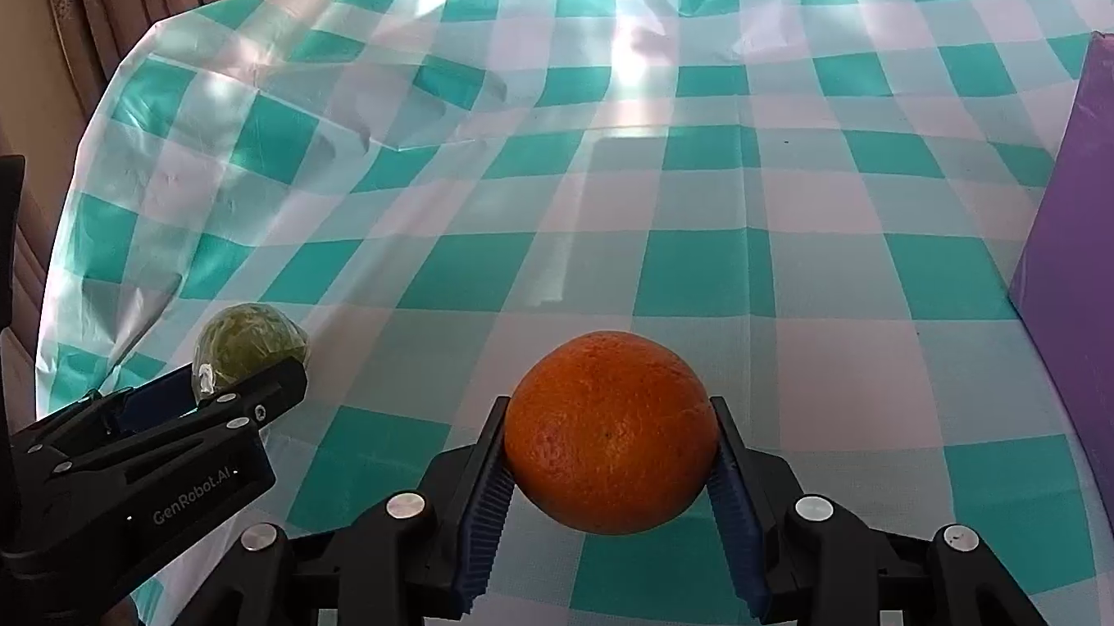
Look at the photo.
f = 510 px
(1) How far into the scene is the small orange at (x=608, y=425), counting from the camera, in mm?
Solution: ~90 mm.
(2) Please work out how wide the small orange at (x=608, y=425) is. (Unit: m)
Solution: ~0.043 m.
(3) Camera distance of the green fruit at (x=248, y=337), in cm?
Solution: ~15.6 cm.
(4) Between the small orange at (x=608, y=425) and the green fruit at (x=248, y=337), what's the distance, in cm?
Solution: ~15.2 cm.
